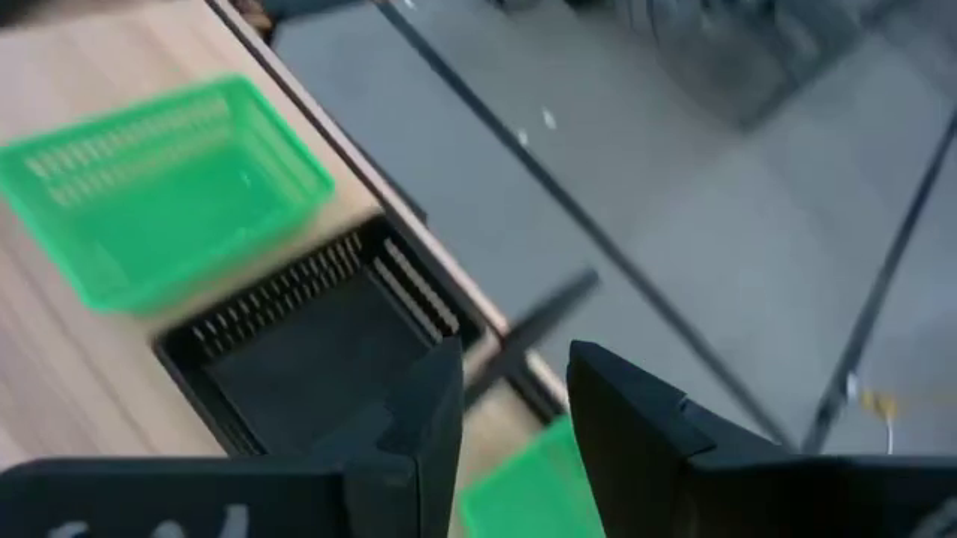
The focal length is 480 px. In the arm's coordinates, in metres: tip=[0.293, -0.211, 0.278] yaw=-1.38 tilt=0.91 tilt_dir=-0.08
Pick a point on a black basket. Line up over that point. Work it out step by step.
Black basket: pixel (296, 350)
Going straight down, the gripper lands at: (370, 474)
Gap right in the picture ≈ -0.060 m
Gap up in the picture ≈ 0.076 m
Picture right, in the arm's axes = (cos(yaw), sin(yaw)) = (cos(-1.38), sin(-1.38)) = (0.190, -0.982)
Picture up, in the arm's axes = (-sin(yaw), cos(yaw)) = (0.982, 0.190)
Move = gap right · picture right + gap up · picture up = -0.060 · (0.190, -0.982) + 0.076 · (0.982, 0.190) = (0.063, 0.073) m
New position = tip + move = (0.293, -0.211) + (0.063, 0.073) = (0.356, -0.138) m
Length of the move = √(0.063² + 0.073²) = 0.096 m
Lined up before moving (within 0.02 m)? 0.096 ≥ 0.02, so no
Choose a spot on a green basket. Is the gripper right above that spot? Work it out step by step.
Green basket: pixel (154, 193)
Going straight down, the gripper lands at: (370, 474)
Gap right in the picture ≈ -0.174 m
Gap up in the picture ≈ 0.178 m
Picture right, in the arm's axes = (cos(yaw), sin(yaw)) = (cos(-1.38), sin(-1.38)) = (0.190, -0.982)
Picture up, in the arm's axes = (-sin(yaw), cos(yaw)) = (0.982, 0.190)
Move = gap right · picture right + gap up · picture up = -0.174 · (0.190, -0.982) + 0.178 · (0.982, 0.190) = (0.142, 0.205) m
New position = tip + move = (0.293, -0.211) + (0.142, 0.205) = (0.435, -0.006) m
Length of the move = √(0.142² + 0.205²) = 0.249 m
Lined up (within 0.02 m)? 0.249 ≥ 0.02, so no
